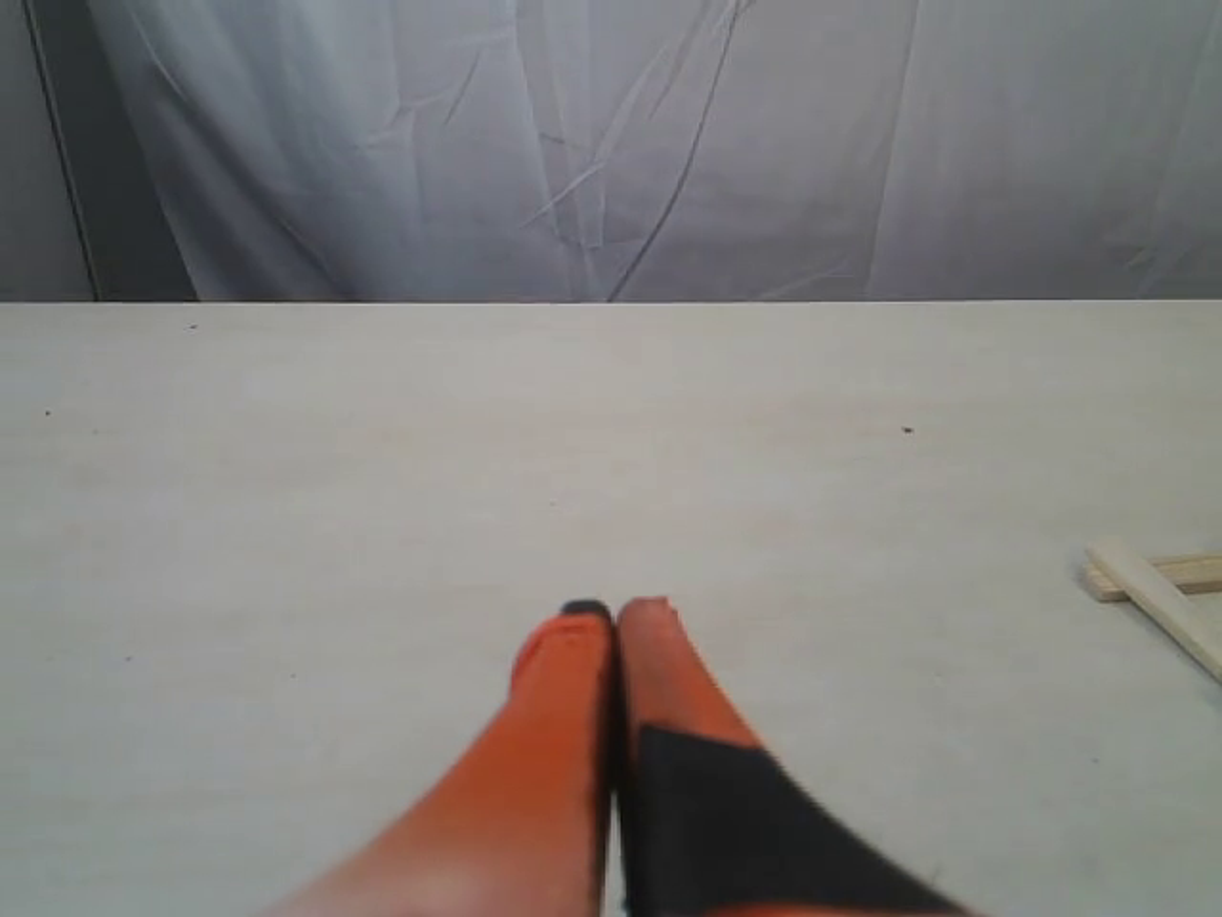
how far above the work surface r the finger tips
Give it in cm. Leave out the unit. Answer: 18.6
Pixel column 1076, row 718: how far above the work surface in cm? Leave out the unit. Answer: 0.0
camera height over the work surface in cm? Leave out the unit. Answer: 27.3
